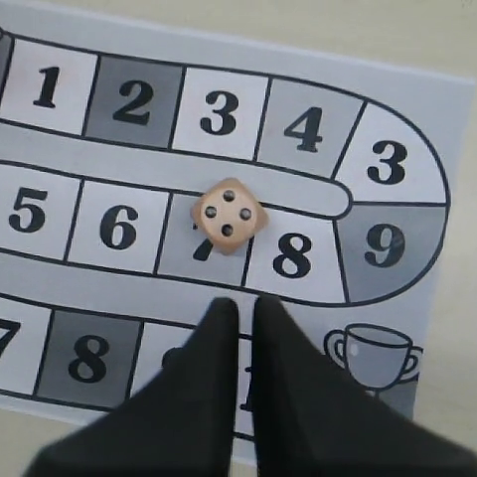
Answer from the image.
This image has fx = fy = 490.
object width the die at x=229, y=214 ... 2.9 cm
